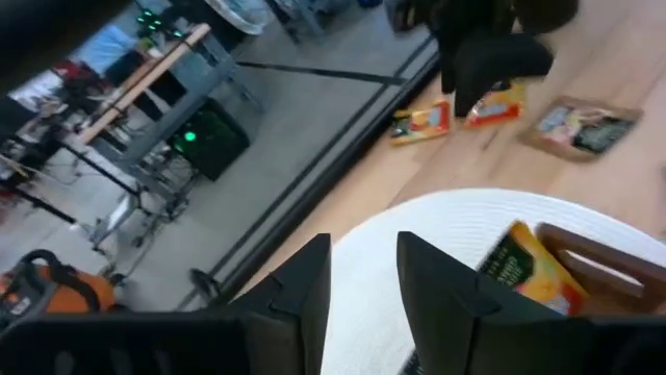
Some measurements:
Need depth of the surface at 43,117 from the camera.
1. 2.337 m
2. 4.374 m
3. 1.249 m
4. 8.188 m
1. 2.337 m

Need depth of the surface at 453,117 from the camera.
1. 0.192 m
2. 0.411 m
2. 0.411 m

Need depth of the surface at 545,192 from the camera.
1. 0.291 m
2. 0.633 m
1. 0.291 m

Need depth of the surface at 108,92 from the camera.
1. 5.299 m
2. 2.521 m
2. 2.521 m

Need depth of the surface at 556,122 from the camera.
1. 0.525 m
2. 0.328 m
2. 0.328 m

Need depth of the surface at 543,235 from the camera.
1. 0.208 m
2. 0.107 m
1. 0.208 m

